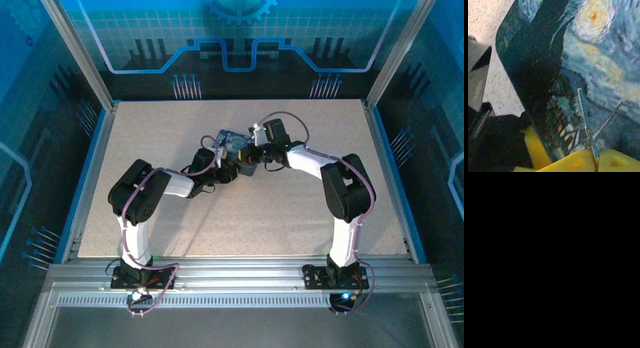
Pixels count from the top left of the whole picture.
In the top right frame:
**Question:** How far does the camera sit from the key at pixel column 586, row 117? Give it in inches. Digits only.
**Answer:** 4.3

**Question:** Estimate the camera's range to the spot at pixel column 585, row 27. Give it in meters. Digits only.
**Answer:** 0.117

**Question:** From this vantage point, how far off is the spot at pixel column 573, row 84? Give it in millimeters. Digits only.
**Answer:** 118

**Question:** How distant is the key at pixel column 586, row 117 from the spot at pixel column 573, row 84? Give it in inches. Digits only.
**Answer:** 0.7

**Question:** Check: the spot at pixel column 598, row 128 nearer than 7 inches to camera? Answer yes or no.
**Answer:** Yes.

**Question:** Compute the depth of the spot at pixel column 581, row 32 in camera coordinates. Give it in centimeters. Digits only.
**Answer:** 11.9

